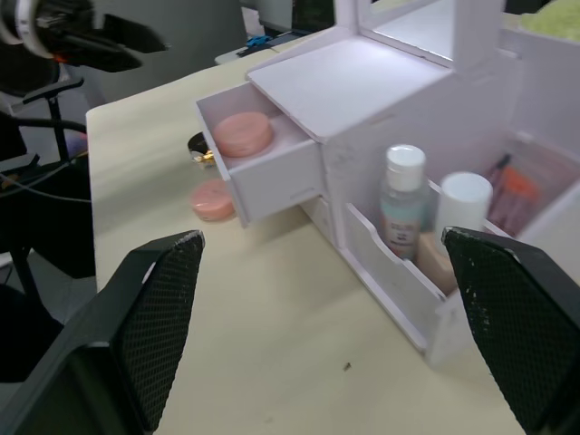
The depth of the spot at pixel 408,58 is 30 cm.
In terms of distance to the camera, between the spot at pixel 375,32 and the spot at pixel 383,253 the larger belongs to the spot at pixel 375,32.
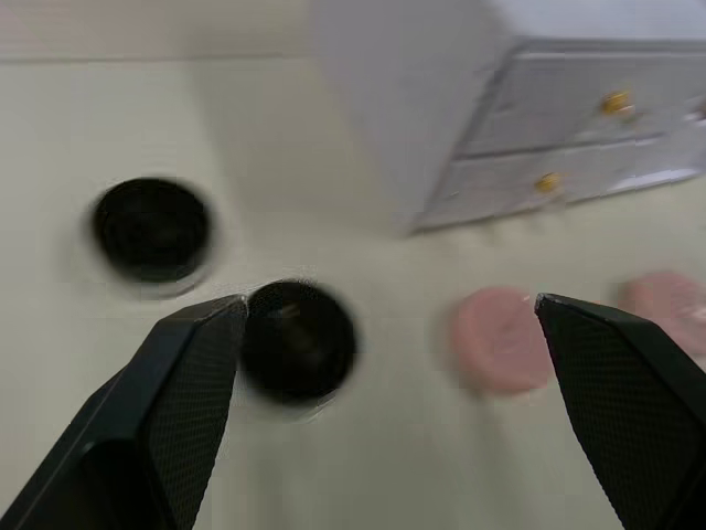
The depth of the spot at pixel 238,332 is 9 cm.
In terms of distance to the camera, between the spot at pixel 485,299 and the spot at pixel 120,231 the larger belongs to the spot at pixel 485,299.
